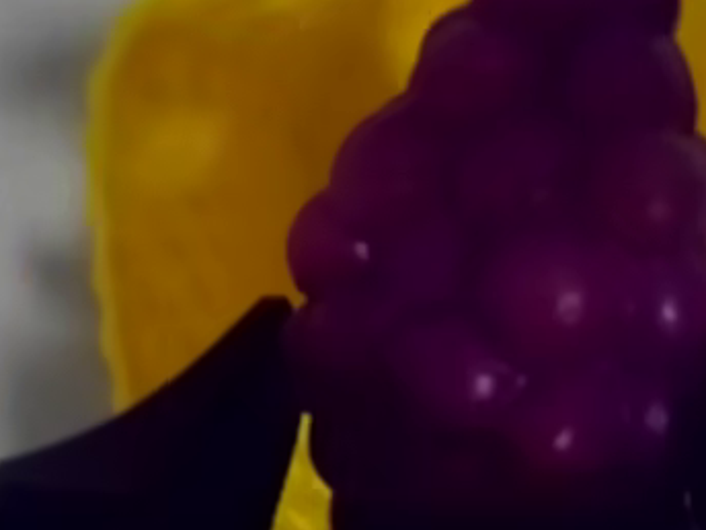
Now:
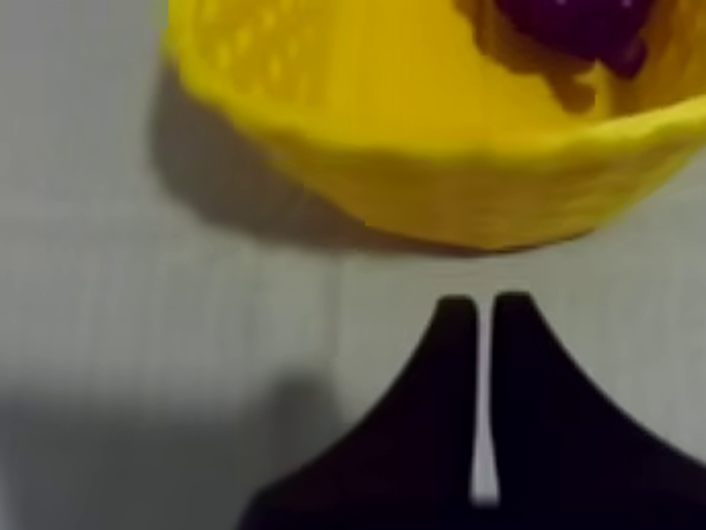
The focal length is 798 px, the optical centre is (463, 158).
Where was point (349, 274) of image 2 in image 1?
out of view
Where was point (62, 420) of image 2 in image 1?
out of view
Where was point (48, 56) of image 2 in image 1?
[18, 347]
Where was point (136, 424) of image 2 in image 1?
out of view
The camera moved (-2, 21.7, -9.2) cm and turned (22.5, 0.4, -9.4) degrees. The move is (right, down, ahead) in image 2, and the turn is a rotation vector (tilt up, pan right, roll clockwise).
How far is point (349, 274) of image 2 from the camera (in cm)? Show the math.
Same point in image 1: out of view, so can't triangulate
Depth by eye ≈ 30.3 cm
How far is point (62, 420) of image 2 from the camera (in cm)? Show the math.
Same point in image 1: out of view, so can't triangulate
Depth by eye ≈ 27.8 cm
